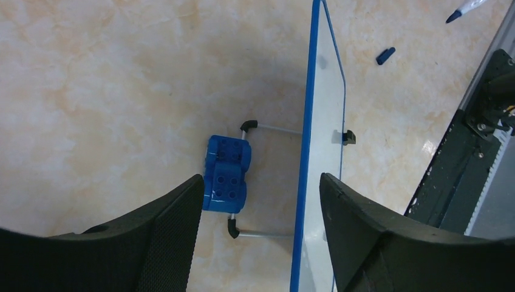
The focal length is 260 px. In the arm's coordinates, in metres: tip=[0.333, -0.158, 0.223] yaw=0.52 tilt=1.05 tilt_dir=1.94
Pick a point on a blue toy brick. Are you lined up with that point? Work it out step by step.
Blue toy brick: at (229, 152)
Spot straight below the gripper: (224, 184)
Gap right in the picture ~ 0.007 m
Gap up in the picture ~ 0.040 m
Picture right, in the arm's axes = (cos(yaw), sin(yaw)) = (cos(0.52), sin(0.52)) = (0.868, 0.497)
Picture up, in the arm's axes = (-sin(yaw), cos(yaw)) = (-0.497, 0.868)
Move = gap right * picture right + gap up * picture up = 0.007 * (0.868, 0.497) + 0.040 * (-0.497, 0.868) = (-0.014, 0.038) m
Target = tip + move = (0.333, -0.158) + (-0.014, 0.038) = (0.319, -0.120) m
Length of the move = sqrt((-0.014)**2 + 0.038**2) = 0.040 m
Lined up (within 0.02 m)? 0.040 >= 0.02, so no
